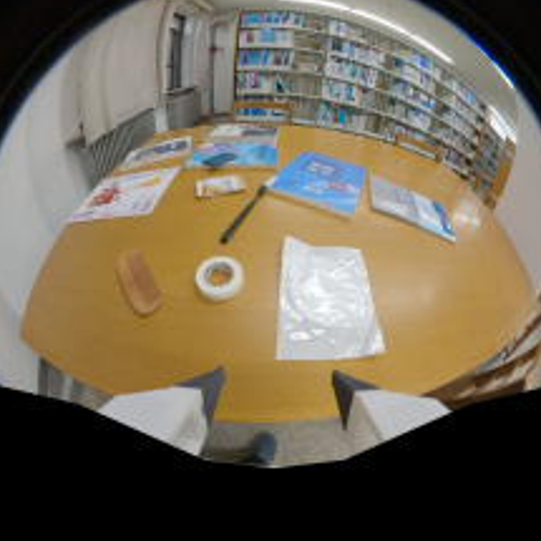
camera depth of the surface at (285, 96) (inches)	76.3
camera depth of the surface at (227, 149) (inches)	23.6
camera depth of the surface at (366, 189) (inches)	20.3
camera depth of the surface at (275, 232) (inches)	15.1
